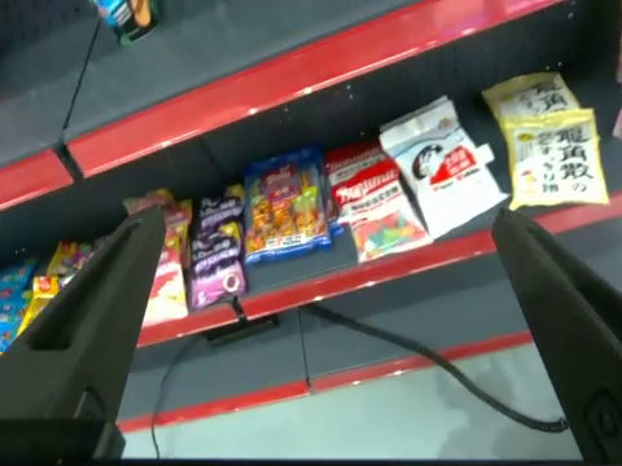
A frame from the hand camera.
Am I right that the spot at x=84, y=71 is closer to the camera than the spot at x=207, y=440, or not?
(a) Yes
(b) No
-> (a)
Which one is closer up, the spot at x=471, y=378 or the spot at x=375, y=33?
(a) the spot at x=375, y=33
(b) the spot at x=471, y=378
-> (a)
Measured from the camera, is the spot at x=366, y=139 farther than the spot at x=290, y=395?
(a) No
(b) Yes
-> (a)
